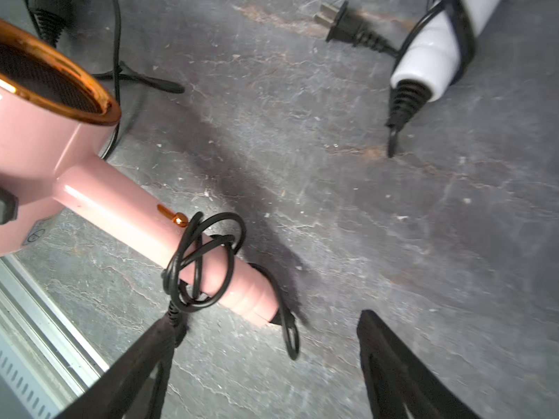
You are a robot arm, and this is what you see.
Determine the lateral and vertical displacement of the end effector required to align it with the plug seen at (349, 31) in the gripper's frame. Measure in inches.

Shift 2.7 in to the right and 4.7 in up.

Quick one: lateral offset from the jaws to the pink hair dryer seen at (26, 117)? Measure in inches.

Close to 4.2 in to the left.

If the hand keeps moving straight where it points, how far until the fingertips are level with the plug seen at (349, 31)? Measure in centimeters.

Around 16.1 cm forward.

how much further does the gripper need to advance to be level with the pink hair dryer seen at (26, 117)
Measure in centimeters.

Something like 4.6 cm.

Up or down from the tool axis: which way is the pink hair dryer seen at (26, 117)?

Go up.

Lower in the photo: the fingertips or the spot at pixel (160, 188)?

The fingertips are lower in the photo.

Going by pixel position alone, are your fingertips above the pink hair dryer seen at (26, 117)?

No.

